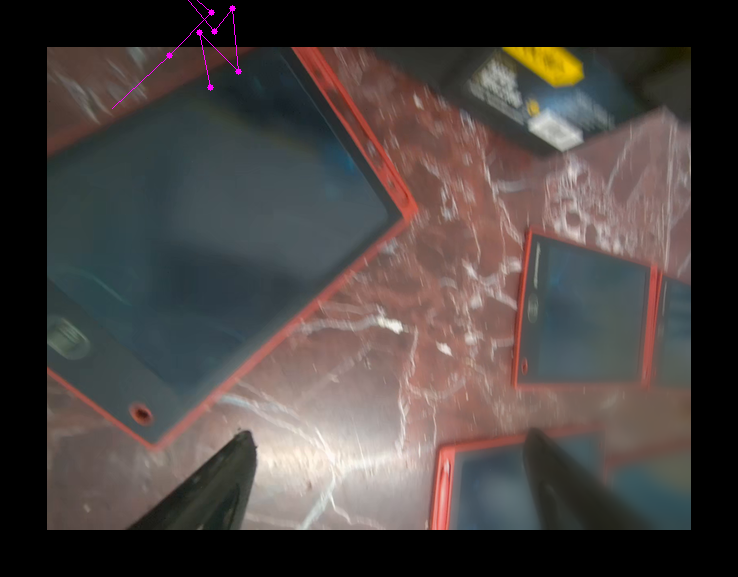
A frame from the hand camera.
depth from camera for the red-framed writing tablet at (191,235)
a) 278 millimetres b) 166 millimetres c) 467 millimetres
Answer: b
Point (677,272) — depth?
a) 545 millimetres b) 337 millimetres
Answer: b
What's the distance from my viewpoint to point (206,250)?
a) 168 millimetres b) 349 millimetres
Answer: a
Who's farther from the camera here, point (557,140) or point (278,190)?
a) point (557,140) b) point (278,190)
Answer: a
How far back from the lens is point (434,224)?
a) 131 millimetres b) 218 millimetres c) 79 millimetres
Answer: b
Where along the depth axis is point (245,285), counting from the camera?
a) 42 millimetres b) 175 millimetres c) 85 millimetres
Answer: b
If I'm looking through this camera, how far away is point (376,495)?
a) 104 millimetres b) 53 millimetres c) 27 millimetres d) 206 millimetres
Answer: d
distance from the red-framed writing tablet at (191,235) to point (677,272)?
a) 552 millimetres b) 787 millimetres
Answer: a
